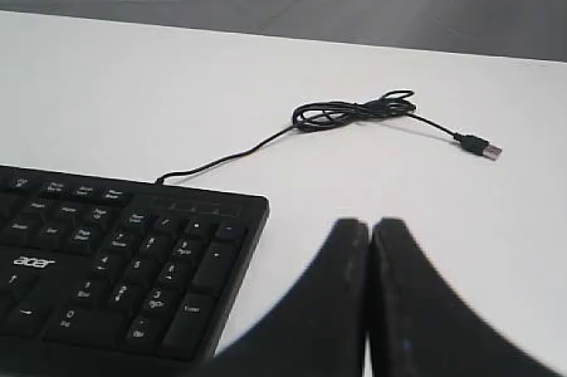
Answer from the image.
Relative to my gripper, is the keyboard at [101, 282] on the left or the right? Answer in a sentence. The lateral correction needed for the keyboard at [101, 282] is to the left.
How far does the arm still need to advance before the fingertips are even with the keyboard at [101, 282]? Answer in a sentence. Along the tool axis, the keyboard at [101, 282] sits beyond the tool tip by 18.3cm.
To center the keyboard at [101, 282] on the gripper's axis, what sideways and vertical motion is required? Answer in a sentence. To center the keyboard at [101, 282] on the tool axis, the gripper moves 13.8cm to the left and 12.2cm down.
